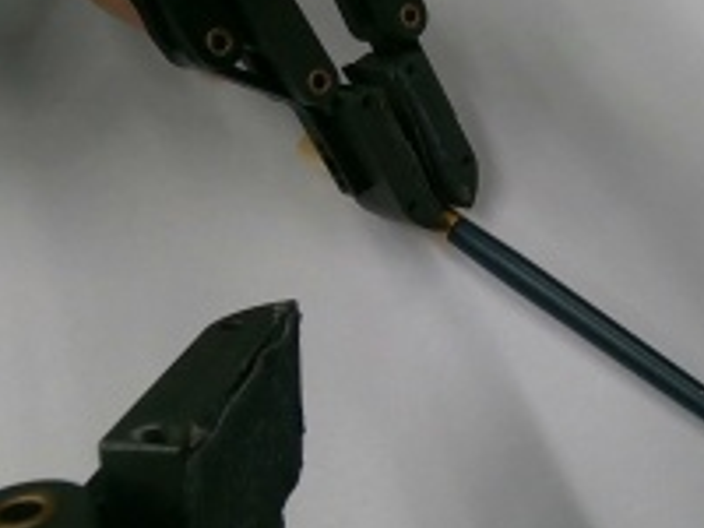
Distance from camera to the handle at pixel (596, 336): does it exceed 7.7 centimeters? Yes or no?
Answer: yes
Does the spot at (128, 371) lie beyond 10 centimeters of the camera? Yes or no?
Answer: yes
distance from camera to the spot at (469, 255)? Reply in plain English.
Answer: The scene depth at the spot at (469, 255) is 18.7 centimeters.
Which one's further back, the spot at (638, 473) or the spot at (596, 146)? Reply in plain English.
Answer: Of the spot at (638, 473) and the spot at (596, 146), the more remote from the camera is the spot at (596, 146).
Check which of the spot at (624, 325) and the spot at (58, 47) is farther from the camera. Reply in plain English.
Answer: Of the spot at (624, 325) and the spot at (58, 47), the one with the larger depth is the spot at (58, 47).
Please compute the straight-line distance between the spot at (487, 388) and the handle at pixel (596, 336). Reply in plain English.
Answer: The 3D distance between the spot at (487, 388) and the handle at pixel (596, 336) comes to 2.7 centimeters.
What's the spatial distance between the spot at (638, 473) and the spot at (624, 325)? Reply in plain English.
Answer: The distance of the spot at (638, 473) from the spot at (624, 325) is about 3.5 centimeters.
